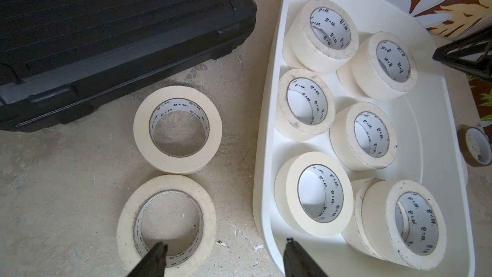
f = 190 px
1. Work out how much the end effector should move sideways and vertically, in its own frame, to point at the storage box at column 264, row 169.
Move 3.9cm right and 2.5cm down.
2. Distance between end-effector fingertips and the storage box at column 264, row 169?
12.1cm, roughly.
